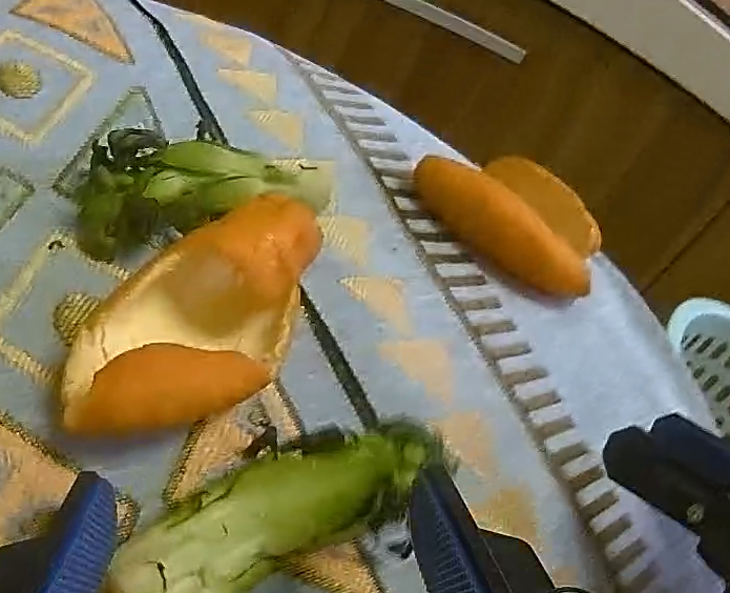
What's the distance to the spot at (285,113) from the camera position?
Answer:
roughly 24.5 cm
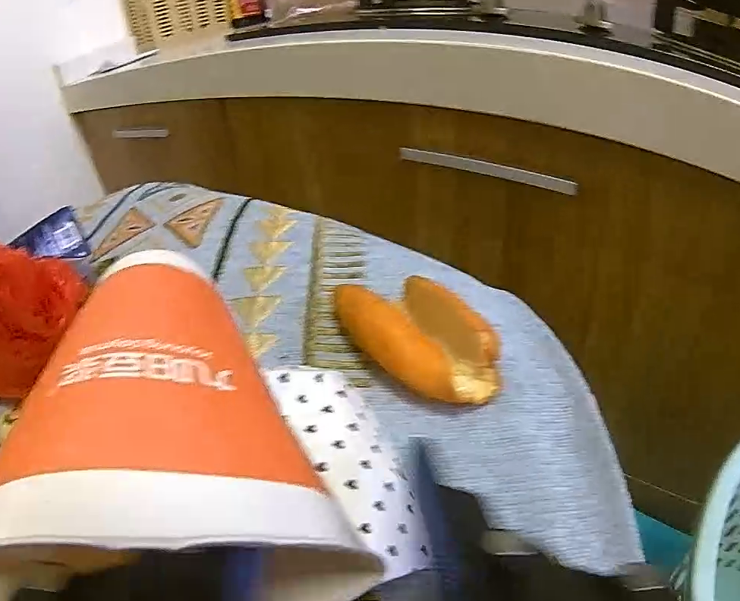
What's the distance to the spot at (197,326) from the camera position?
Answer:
roughly 12.2 cm
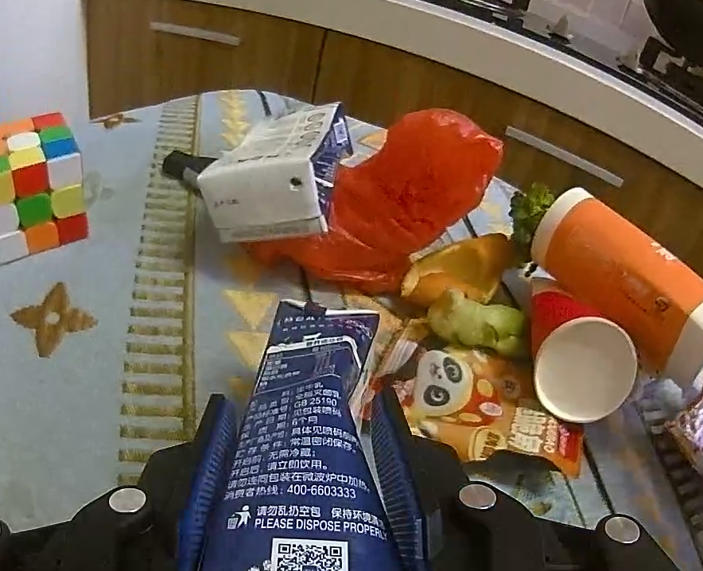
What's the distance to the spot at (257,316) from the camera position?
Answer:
roughly 23.4 cm
